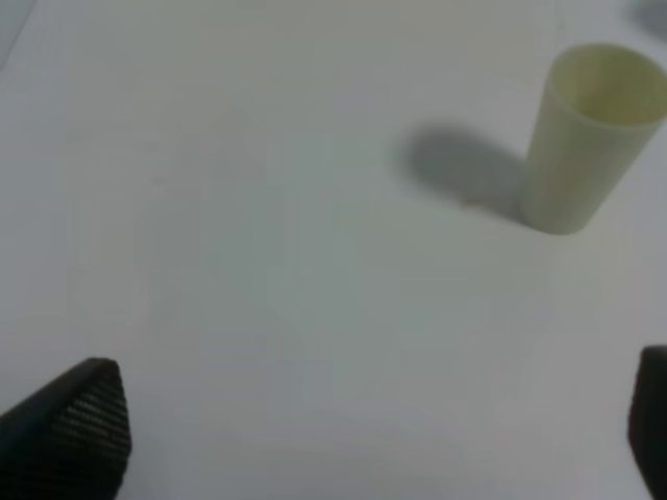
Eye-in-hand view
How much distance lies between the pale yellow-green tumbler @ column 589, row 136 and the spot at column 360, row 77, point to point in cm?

About 22.4 cm

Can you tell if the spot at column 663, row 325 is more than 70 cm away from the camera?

Nope

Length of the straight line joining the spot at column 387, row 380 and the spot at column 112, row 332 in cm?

About 15.7 cm

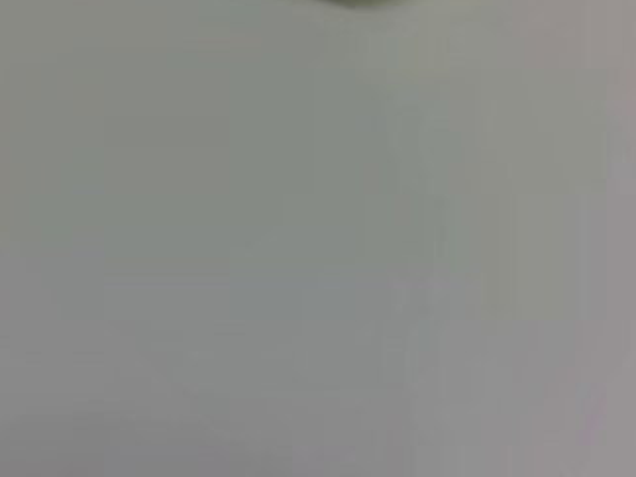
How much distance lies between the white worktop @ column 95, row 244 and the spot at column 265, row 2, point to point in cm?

About 11.2 cm

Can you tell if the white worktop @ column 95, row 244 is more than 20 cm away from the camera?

Yep

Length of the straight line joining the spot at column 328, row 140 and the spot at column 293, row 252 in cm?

About 4.4 cm

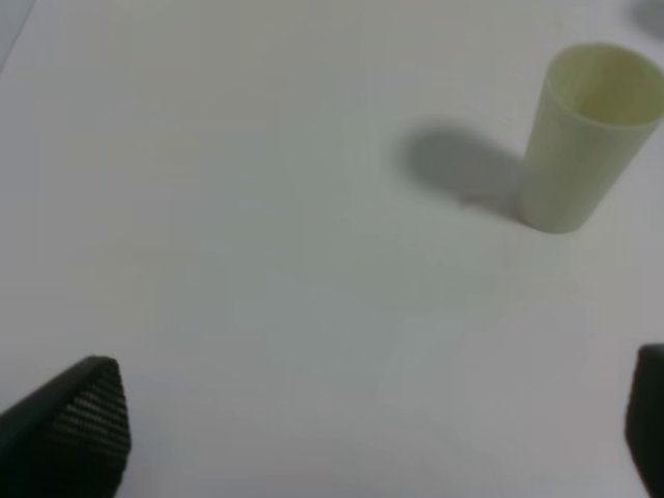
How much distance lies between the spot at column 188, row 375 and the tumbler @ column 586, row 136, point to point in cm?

About 24.6 cm

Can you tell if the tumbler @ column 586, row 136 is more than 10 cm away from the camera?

Yep

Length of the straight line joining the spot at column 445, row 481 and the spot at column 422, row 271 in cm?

About 12.7 cm

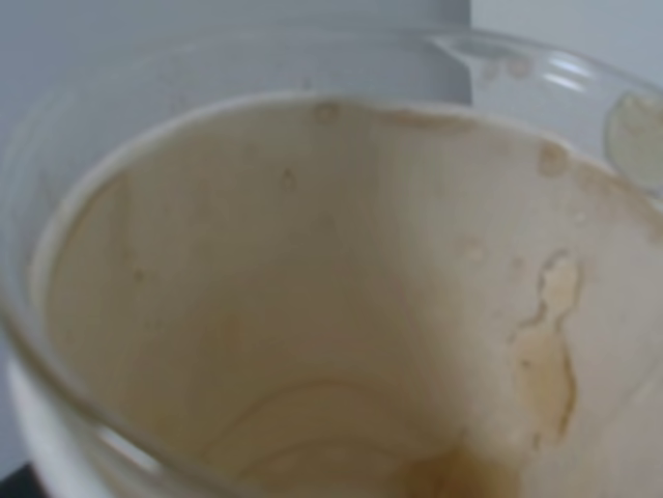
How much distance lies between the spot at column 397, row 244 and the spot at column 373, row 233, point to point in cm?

About 0.7 cm

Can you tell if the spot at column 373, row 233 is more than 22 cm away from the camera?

Nope

